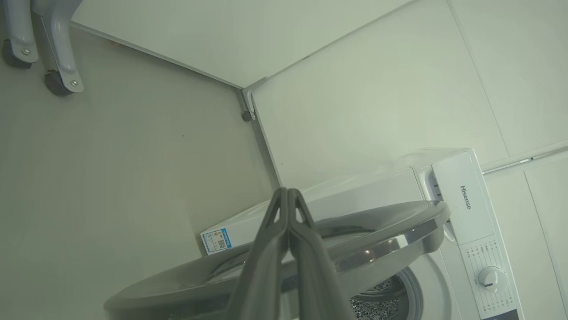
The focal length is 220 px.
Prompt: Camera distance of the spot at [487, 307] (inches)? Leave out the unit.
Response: 16.3

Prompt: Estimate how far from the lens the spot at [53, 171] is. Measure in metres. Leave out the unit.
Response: 0.437

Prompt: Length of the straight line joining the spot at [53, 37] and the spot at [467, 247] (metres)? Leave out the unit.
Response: 1.020

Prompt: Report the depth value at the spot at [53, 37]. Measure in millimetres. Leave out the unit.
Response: 462

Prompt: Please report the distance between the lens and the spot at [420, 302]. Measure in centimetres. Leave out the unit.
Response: 47.0

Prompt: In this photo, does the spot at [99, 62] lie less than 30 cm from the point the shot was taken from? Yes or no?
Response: no

